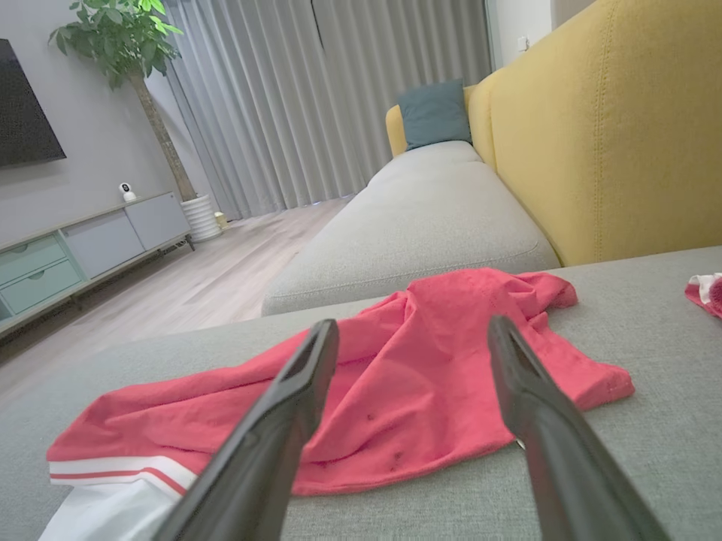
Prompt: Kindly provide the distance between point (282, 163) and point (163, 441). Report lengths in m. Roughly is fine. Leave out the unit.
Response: 4.0

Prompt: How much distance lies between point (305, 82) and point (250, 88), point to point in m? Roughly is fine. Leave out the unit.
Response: 0.5

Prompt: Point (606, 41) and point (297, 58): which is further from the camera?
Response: point (297, 58)

